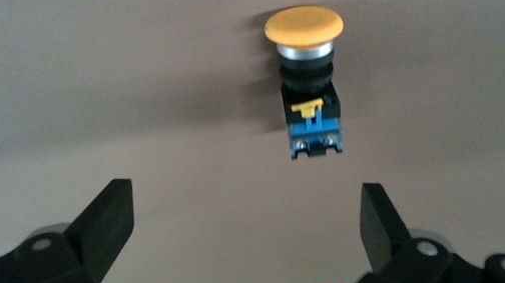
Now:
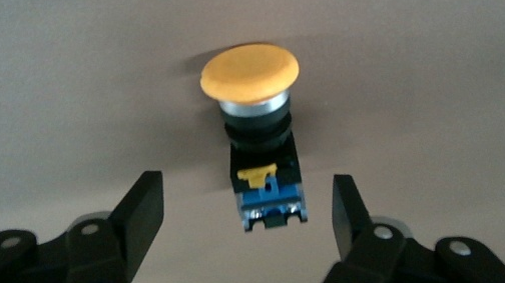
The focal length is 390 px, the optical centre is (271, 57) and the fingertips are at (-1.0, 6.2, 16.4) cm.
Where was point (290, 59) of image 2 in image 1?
[336, 16]
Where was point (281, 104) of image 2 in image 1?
[328, 52]
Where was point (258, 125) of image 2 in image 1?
[310, 67]
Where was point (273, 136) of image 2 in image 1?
[320, 77]
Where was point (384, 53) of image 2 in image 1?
[407, 17]
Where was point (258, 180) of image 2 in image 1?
[308, 111]
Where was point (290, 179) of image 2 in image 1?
[332, 113]
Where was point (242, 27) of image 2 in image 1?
out of view
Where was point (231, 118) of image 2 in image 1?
[288, 61]
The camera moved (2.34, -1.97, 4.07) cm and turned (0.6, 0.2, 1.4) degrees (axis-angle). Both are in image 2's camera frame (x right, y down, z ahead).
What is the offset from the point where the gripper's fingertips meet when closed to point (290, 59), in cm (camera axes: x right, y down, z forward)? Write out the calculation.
Same point in image 1: (336, 16)
Lens distortion: small
Corrected for the turn = (336, 16) rotated by (-0.6, -0.2, -1.4) degrees = (334, 19)
Disparity in x = 334 - 290 = 44 px
Pixels from centre = 334 - 271 = 63 px
Depth = (focal length × move right - pixels from centre × move ahead) / disparity = (390 × 2.34 - 63 × 4.07) / 44 = (912.6 - 256.41) / 44 = 656.19 / 44 = 14.9 cm
Right of the camera = (x - centre x) × depth / focal length = (290 - 271) × 14.9 / 390 = 0.7 cm
Down from the camera = (y - centre y) × depth / focal length = (59 - 57) × 14.9 / 390 = 0.1 cm
Offset = (right, down, depth) - fingertips = (0.7, 0.1, 14.9) - (-1.0, 6.2, 16.4) = (1.7, -6.1, -1.5) cm
If I closed now, would that point be between the fingertips? no
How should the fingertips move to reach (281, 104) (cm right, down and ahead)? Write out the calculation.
Same point in image 1: (328, 52)
Lens distortion: small
Corrected for the turn = (328, 52) rotated by (-0.6, -0.2, -1.4) degrees = (327, 55)
Disparity in y = 55 - 104 = -49 px
Pixels from centre = 55 - 57 = -2 px
Depth = (focal length × move down - pixels from centre × move ahead) / disparity = (390 × (-1.97) - (-2) × 4.07) / (-49) = (-768.3 - (-8.14)) / (-49) = -760.16 / (-49) = 15.5 cm
Right of the camera = (x - centre x) × depth / focal length = (281 - 271) × 15.5 / 390 = 0.4 cm
Down from the camera = (y - centre y) × depth / focal length = (104 - 57) × 15.5 / 390 = 1.9 cm
Offset = (right, down, depth) - fingertips = (0.4, 1.9, 15.5) - (-1.0, 6.2, 16.4) = (1.4, -4.3, -0.9) cm
If I closed now, would that point be between the fingertips? no
